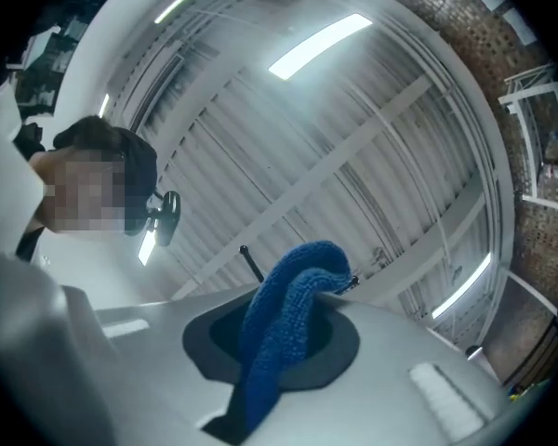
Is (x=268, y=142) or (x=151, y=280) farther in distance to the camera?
(x=151, y=280)

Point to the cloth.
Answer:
(288, 323)

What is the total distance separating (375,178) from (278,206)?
106.2 centimetres

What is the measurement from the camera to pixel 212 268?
1.648m

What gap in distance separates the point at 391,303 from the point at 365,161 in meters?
2.062

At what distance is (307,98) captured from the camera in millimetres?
1149

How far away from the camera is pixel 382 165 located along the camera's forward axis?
1.221 m

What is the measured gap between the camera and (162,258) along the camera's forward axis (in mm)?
2038

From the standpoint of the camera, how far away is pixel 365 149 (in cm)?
120.8

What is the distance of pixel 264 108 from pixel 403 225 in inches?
81.11

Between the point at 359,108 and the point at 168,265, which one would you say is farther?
the point at 168,265

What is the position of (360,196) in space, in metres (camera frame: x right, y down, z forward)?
(0.862, -0.272, 1.359)

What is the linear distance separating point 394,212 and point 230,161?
1.964m

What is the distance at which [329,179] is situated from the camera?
1369 mm

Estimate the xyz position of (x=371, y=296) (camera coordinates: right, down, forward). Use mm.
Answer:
(1087, 881, 1401)

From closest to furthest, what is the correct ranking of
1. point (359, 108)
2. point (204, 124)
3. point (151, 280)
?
point (359, 108) < point (204, 124) < point (151, 280)

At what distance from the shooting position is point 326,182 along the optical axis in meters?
1.382

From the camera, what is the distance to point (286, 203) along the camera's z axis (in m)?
1.290
